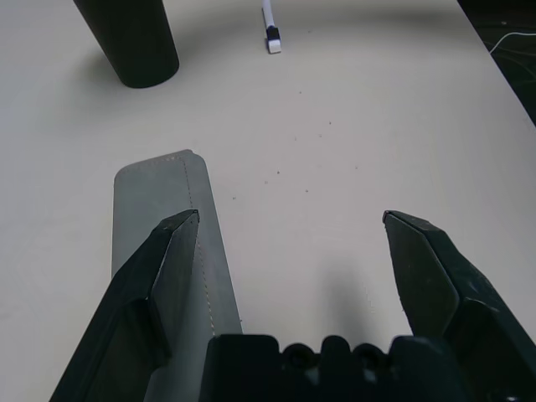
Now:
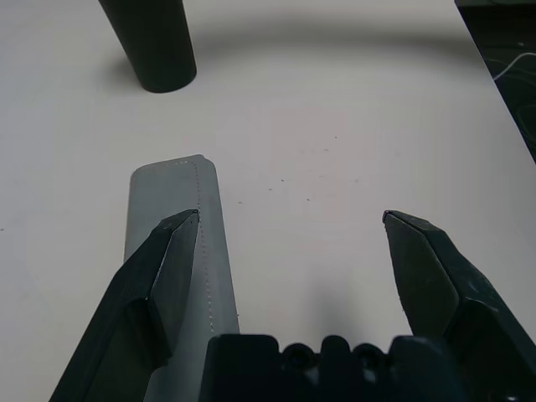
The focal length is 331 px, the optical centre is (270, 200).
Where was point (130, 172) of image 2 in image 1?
[113, 172]
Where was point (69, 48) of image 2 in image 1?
[43, 49]
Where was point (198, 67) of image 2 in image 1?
[180, 60]
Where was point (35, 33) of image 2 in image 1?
[5, 34]
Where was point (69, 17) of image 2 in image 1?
[40, 16]
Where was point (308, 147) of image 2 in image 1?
[301, 136]
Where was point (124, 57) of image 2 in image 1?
[101, 55]
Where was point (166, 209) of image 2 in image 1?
[155, 209]
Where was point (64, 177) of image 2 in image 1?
[44, 183]
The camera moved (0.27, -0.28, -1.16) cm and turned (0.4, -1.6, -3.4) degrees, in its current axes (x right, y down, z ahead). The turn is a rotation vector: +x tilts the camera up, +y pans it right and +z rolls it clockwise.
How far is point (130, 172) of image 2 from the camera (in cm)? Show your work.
Match in image 1: (113, 172)
Lens distortion: small
Without the rotation = (113, 172) rotated by (-0.4, 1.6, 3.4) degrees = (126, 166)
Shift in y = 166 − 172 = -6 px, too small to triangulate
Depth by eye ≈ 26.1 cm
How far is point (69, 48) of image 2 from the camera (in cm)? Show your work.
Match in image 1: (43, 49)
Lens distortion: small
Without the rotation = (43, 49) rotated by (-0.4, 1.6, 3.4) degrees = (66, 42)
Shift in y = 42 − 48 = -6 px, too small to triangulate
Depth by eye ≈ 41.4 cm
